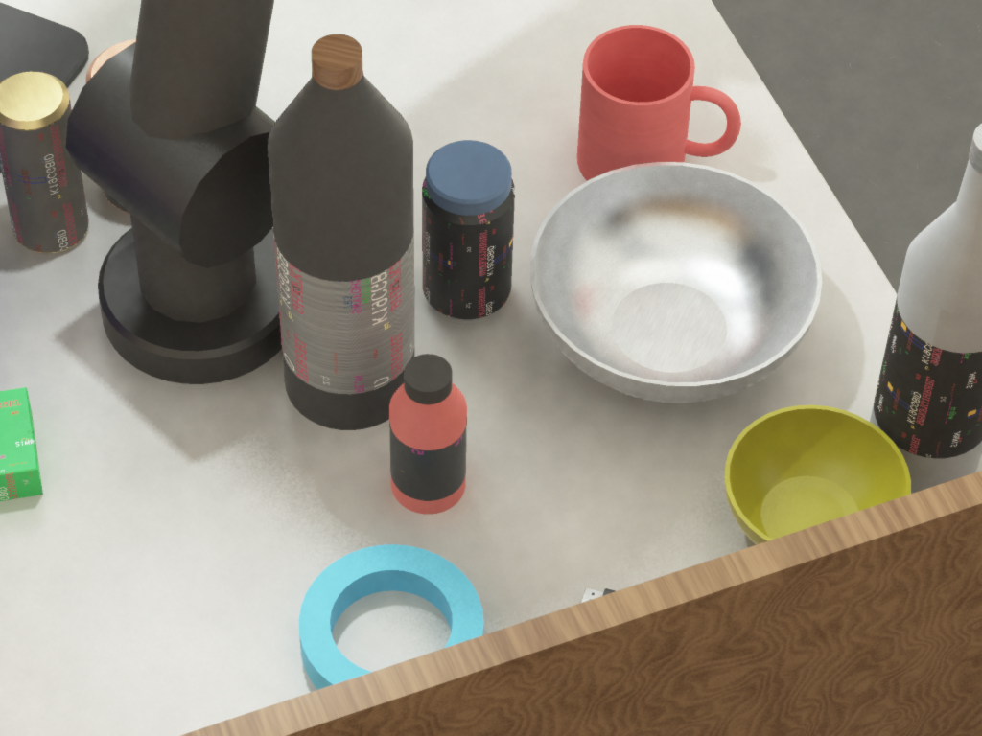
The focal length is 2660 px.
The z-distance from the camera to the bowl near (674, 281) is 6.0 feet.
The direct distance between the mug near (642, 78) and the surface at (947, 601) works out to 1.7 feet.
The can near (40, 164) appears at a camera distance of 5.8 feet.
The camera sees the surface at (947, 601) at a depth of 5.1 feet.
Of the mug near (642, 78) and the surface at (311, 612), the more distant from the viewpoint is the mug near (642, 78).
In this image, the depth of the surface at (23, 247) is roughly 6.1 feet.
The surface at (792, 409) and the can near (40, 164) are 1.7 feet apart.
